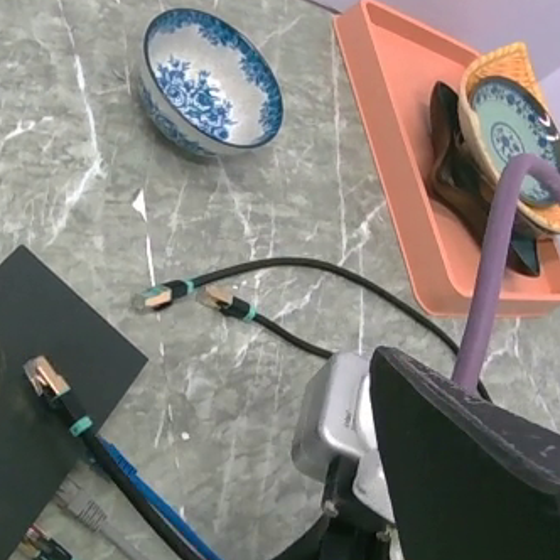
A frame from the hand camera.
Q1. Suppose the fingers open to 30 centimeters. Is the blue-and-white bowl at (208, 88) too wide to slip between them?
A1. no

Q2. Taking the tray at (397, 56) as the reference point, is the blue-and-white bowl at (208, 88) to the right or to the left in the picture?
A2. left

